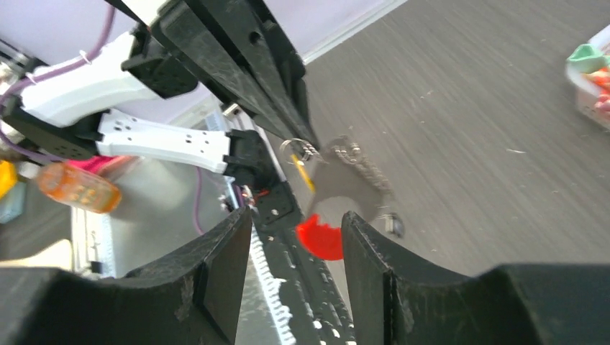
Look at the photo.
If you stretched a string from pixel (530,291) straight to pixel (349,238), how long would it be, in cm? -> ~8.7 cm.
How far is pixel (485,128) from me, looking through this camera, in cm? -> ~54.4 cm.
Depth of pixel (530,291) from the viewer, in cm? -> ~3.3 cm.
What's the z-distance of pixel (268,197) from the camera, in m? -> ~0.641 m.
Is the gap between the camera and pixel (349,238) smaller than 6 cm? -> No.
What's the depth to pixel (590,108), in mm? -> ~463 mm.
